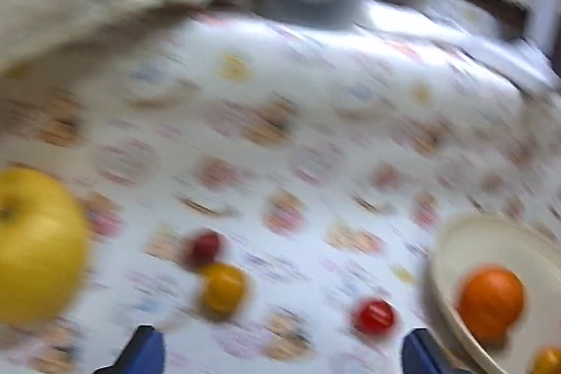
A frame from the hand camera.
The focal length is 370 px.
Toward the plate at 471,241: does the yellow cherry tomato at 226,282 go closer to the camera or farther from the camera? farther
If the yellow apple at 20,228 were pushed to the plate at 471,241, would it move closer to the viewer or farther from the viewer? farther
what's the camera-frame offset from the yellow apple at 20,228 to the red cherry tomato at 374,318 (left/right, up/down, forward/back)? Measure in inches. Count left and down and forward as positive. -7.1, 2.1, 2.6
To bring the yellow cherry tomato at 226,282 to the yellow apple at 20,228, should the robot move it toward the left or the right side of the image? left
